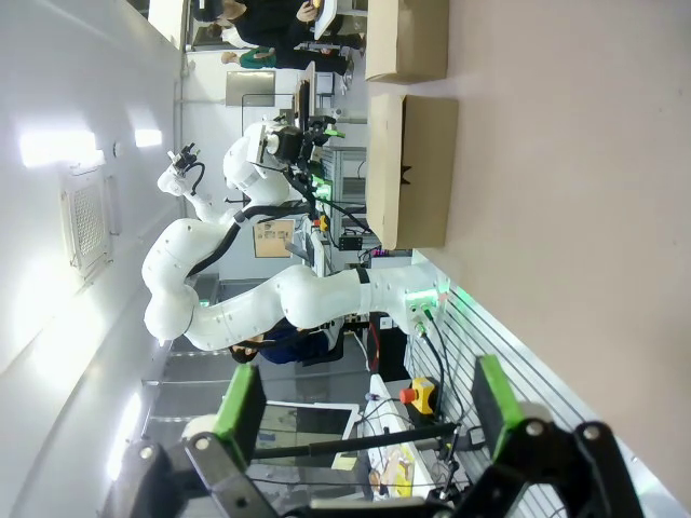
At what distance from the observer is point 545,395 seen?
21.91 inches

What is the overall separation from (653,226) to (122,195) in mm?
4037

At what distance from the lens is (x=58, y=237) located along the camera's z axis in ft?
7.133

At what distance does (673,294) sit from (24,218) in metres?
2.674

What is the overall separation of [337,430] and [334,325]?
1891mm

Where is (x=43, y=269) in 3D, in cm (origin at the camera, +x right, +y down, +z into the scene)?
(-194.8, 1.8, 197.7)

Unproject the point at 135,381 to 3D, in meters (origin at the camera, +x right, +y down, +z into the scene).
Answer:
(-2.133, 1.165, 3.431)

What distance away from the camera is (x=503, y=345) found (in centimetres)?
68.4

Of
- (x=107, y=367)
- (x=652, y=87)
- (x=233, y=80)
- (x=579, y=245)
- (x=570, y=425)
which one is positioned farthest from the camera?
(x=233, y=80)

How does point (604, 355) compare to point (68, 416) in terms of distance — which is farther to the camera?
point (68, 416)

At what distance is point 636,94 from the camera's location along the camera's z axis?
0.773 feet

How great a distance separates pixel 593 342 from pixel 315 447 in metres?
0.479

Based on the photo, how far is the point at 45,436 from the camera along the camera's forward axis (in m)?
1.766

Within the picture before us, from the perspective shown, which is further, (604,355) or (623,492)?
(604,355)

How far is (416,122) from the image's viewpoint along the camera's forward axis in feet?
1.924

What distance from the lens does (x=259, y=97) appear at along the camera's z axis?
564.0cm

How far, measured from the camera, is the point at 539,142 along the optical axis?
37.4 centimetres

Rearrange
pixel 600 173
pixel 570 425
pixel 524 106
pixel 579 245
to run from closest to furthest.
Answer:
pixel 600 173
pixel 579 245
pixel 524 106
pixel 570 425

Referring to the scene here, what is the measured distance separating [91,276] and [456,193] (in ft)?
9.936

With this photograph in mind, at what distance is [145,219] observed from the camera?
13.305 feet

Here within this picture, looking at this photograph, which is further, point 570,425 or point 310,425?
point 310,425

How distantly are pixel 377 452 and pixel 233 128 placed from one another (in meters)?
5.712

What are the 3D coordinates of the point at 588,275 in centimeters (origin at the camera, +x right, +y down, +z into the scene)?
(22.9, 0.9, 31.8)
